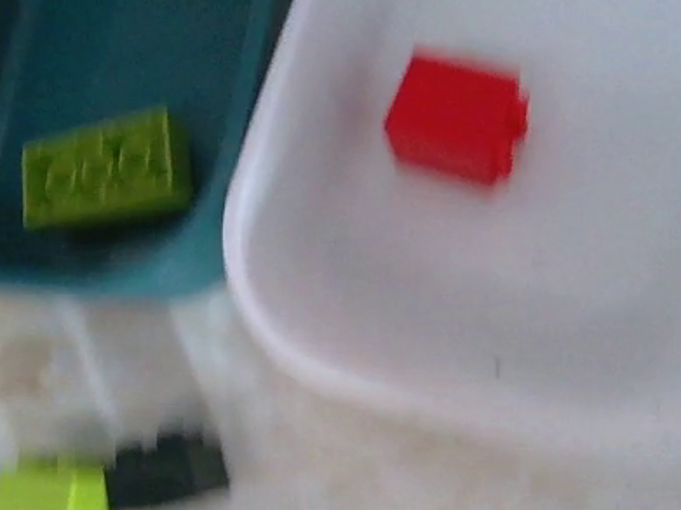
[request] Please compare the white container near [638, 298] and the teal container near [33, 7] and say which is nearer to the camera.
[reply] the white container
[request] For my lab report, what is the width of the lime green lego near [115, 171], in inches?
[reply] 1.5 inches
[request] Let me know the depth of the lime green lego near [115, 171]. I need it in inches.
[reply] 10.5 inches
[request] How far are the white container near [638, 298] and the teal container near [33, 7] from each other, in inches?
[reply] 11.6 inches
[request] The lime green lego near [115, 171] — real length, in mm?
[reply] 68 millimeters
